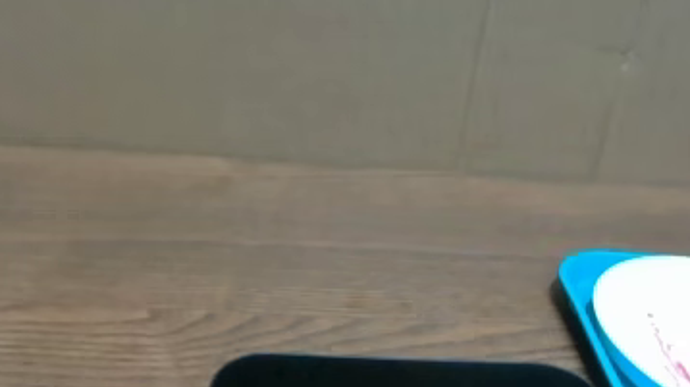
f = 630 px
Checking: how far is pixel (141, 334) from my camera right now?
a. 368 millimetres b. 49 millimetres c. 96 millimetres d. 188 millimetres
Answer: a.
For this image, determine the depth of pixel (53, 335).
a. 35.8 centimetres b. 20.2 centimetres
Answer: a.
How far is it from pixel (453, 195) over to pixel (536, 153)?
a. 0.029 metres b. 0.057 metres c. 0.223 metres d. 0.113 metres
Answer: d.
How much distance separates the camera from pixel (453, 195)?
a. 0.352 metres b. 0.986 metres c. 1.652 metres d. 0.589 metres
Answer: d.
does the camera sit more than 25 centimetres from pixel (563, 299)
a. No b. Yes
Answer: b.
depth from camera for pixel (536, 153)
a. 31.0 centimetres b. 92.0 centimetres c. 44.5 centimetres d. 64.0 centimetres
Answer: d.
